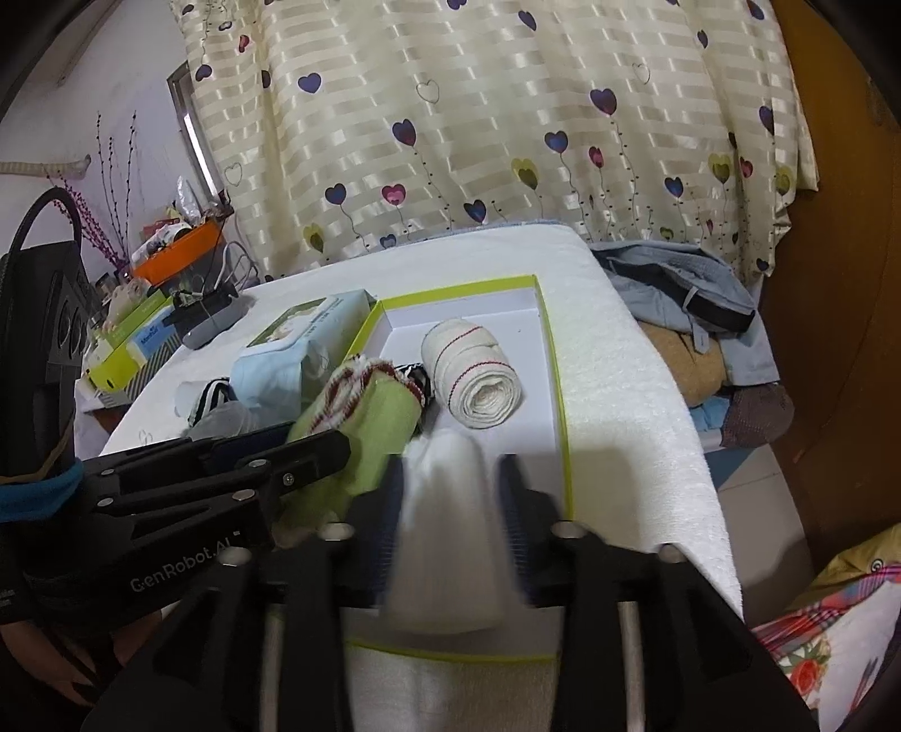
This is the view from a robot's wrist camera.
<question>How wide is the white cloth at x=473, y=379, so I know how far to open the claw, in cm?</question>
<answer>4.6 cm</answer>
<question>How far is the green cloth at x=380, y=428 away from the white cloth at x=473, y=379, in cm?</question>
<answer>5.6 cm</answer>
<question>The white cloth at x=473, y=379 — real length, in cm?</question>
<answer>7.7 cm</answer>
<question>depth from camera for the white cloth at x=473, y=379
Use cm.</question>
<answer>18.9 cm</answer>
